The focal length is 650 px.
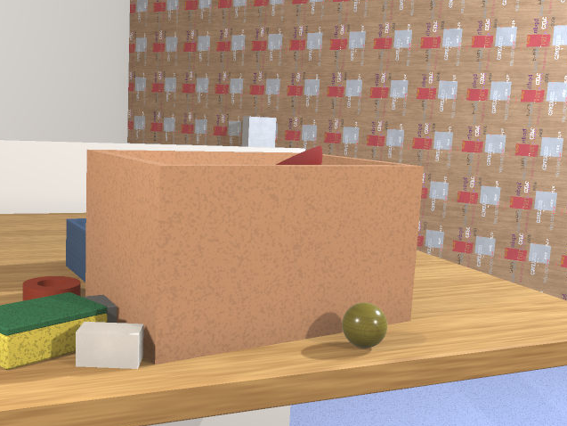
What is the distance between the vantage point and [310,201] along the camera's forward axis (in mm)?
613

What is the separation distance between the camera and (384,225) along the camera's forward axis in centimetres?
67.1

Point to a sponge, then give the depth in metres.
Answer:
(32, 328), 0.527 metres

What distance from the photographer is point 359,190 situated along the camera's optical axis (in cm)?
64.5

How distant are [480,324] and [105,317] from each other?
40.1 cm

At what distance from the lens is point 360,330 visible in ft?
1.969

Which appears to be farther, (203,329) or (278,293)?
(278,293)

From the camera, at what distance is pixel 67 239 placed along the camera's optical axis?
2.826 feet

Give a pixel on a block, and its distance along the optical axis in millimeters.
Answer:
[109,345], 532 millimeters

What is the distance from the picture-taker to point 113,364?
0.534 metres

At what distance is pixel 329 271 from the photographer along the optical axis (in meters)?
0.640

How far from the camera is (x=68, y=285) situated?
705 mm

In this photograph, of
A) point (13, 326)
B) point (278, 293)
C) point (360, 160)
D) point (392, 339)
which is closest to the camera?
point (13, 326)

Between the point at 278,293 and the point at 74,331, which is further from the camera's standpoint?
the point at 278,293

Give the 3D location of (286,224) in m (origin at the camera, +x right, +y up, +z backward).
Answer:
(0.002, -0.010, -0.602)

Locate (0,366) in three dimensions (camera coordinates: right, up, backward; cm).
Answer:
(-23.3, -12.6, -52.3)

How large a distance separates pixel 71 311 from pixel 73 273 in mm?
285

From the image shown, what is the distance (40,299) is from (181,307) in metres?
0.143

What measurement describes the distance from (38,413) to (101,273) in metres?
0.216

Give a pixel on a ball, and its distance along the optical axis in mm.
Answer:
(364,324), 600 mm
